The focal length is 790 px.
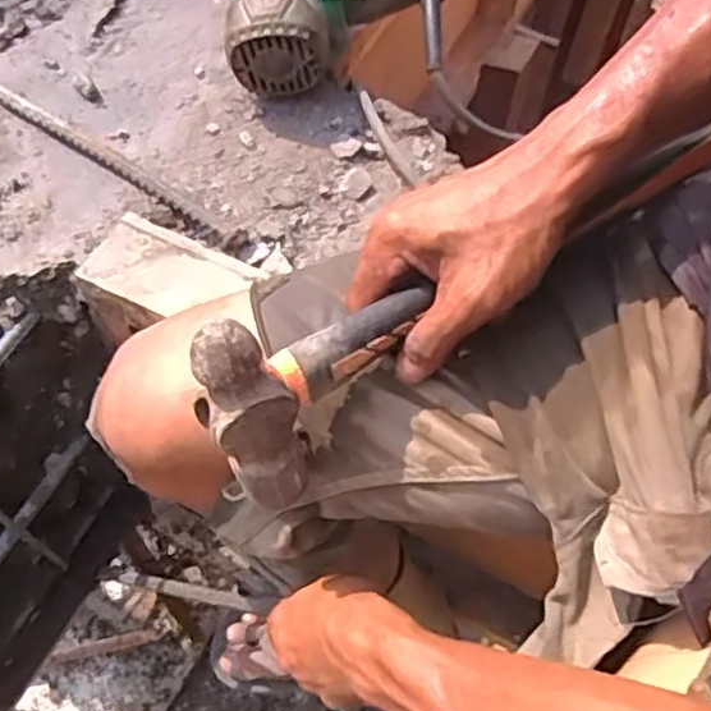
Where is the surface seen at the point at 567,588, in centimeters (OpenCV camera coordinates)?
(11.6, 12.8, 43.3)

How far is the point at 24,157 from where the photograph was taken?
0.634 meters

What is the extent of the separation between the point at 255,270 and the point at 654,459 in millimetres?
309

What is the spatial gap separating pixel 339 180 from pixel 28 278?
25.2 cm

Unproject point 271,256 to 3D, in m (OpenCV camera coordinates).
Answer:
(-0.064, -0.075, 0.603)

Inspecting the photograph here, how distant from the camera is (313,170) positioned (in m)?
0.647

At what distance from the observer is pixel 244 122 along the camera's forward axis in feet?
2.204

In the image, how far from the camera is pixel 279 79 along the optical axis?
651 mm

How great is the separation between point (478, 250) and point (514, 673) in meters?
0.201

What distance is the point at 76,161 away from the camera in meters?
0.634

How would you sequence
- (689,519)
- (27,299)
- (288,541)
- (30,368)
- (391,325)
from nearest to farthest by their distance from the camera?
(689,519)
(391,325)
(288,541)
(27,299)
(30,368)

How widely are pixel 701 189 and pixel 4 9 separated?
0.650m

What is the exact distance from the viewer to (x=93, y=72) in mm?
685

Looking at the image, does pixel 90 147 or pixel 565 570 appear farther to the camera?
pixel 90 147

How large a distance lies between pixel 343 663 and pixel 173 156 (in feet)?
1.384

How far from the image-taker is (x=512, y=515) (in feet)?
1.456

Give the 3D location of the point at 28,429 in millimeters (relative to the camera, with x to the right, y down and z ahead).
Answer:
(-302, 68, 711)

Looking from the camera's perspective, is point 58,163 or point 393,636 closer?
point 393,636

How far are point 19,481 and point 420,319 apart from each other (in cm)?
50.1

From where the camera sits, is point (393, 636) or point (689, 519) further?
point (393, 636)

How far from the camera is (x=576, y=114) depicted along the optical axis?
1.282 ft

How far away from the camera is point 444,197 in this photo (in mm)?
402

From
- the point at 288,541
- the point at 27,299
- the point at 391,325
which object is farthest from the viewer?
the point at 27,299
